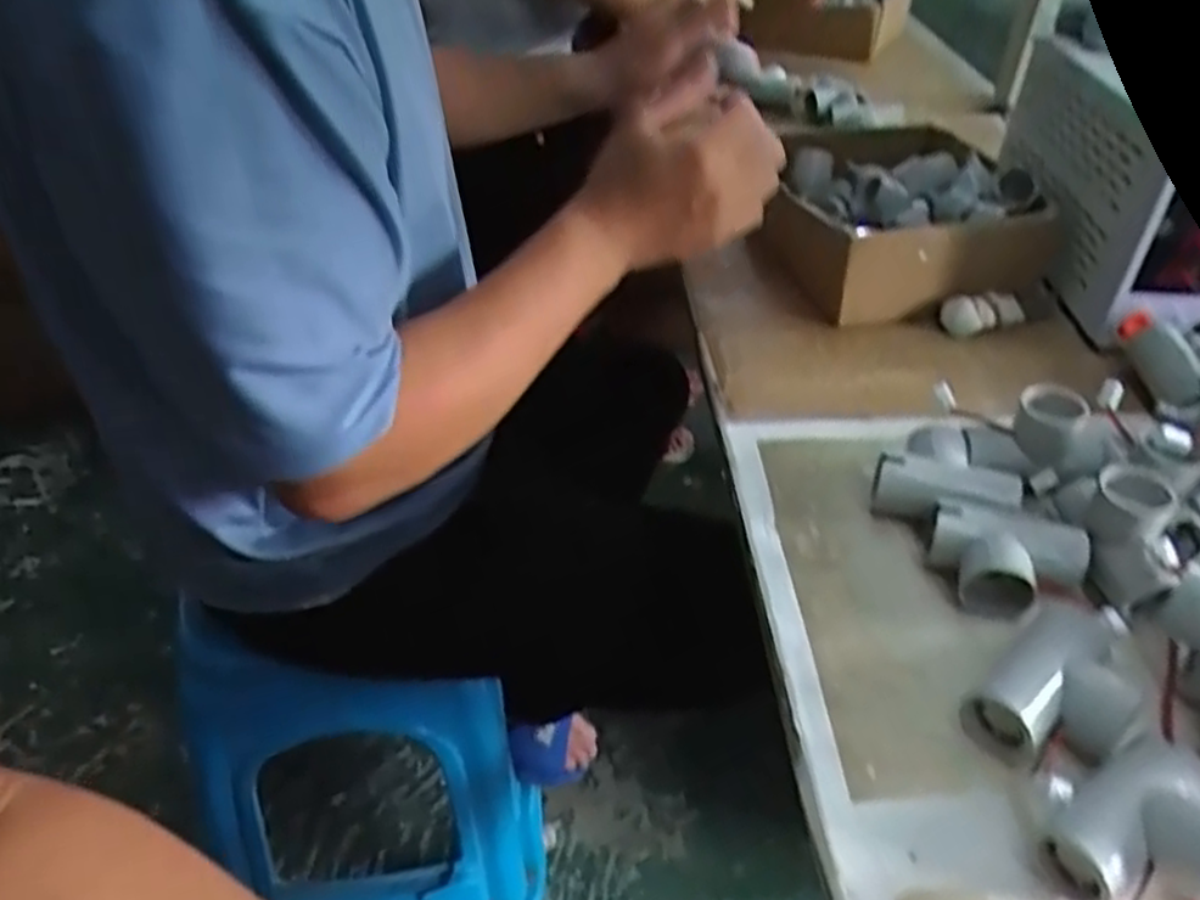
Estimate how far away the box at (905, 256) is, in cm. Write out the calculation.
Endpoints: (760, 231), (1061, 223)
Physical size ≈ 24.4 cm
Size in pixels = sqrt((1061 - 760)^2 + (231 - 223)^2) = 301 px
Focal length ≈ 910 px
Distance = focal length * physical size / size in pixels = 910 * 24.4 / 301 = 73.8 cm
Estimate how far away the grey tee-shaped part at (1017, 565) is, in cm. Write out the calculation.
Endpoints: (927, 559), (1089, 559)
Physical size ≈ 8.3 cm
Size in pixels = 1089 - 927 = 162 px
Distance = focal length * physical size / size in pixels = 910 * 8.3 / 162 = 46.6 cm
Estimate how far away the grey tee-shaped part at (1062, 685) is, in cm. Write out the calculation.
Endpoints: (965, 701), (1141, 700)
Physical size ≈ 7.8 cm
Size in pixels = sqrt((1141 - 965)^2 + (701 - 700)^2) = 176 px
Distance = focal length * physical size / size in pixels = 910 * 7.8 / 176 = 40.3 cm
